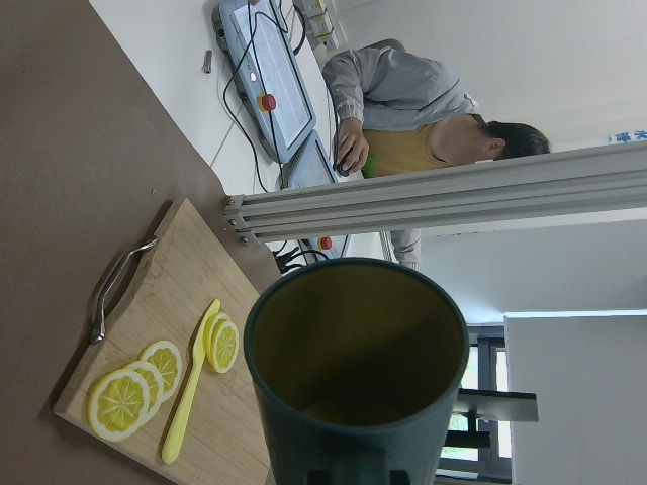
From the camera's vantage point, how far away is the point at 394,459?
0.453 feet

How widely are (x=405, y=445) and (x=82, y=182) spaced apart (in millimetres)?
374

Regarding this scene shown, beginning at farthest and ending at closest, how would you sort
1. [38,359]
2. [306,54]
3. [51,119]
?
1. [306,54]
2. [51,119]
3. [38,359]

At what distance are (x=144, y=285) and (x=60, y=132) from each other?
149mm

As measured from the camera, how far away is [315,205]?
54.3 centimetres

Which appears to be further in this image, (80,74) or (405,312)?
(80,74)

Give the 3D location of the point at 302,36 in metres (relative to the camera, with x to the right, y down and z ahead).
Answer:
(-0.050, -0.488, 1.099)

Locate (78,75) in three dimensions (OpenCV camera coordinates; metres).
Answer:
(-0.216, -0.149, 0.411)

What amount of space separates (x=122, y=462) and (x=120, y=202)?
0.24 metres

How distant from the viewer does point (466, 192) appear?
1.610ft

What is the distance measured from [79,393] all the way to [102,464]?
79mm

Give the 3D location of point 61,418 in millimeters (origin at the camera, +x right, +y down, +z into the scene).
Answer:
(-208, 137, 371)

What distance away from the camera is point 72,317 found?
38.7cm

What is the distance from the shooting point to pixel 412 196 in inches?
19.85

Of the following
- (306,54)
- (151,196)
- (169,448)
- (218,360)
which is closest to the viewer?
(169,448)

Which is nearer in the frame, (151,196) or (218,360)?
(151,196)

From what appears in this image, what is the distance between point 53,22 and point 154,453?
38.8 cm

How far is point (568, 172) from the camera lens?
0.44m

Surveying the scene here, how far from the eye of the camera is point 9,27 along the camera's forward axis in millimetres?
357

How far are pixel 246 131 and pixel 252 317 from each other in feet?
2.43

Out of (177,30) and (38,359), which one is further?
(177,30)

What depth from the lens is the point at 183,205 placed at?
50.1 centimetres

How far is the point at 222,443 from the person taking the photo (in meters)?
0.53
